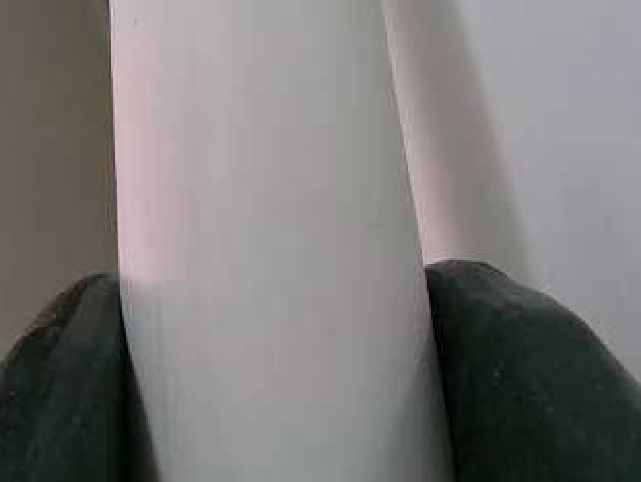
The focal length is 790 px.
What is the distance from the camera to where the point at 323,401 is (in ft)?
0.240

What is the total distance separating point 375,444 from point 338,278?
1.6 cm

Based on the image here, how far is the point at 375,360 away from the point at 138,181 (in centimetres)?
3.0

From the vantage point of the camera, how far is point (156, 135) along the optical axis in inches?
3.16

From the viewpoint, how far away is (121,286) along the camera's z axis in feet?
0.270

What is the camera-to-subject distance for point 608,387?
68 millimetres

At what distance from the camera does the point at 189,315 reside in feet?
0.246

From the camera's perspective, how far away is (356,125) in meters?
0.082

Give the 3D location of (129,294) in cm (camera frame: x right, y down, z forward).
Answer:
(-2.0, 0.6, 8.0)

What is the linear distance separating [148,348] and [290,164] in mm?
23

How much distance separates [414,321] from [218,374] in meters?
0.021

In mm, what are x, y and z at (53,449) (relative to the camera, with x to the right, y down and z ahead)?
(-21, 17, 60)

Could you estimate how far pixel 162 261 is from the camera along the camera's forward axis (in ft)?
0.255

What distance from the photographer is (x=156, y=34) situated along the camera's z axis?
0.082 m

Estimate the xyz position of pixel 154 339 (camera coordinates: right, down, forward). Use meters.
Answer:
(-0.016, 0.010, 0.076)

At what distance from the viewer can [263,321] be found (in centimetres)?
7.4

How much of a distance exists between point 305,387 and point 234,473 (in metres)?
0.010

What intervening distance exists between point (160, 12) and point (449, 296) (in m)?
0.042
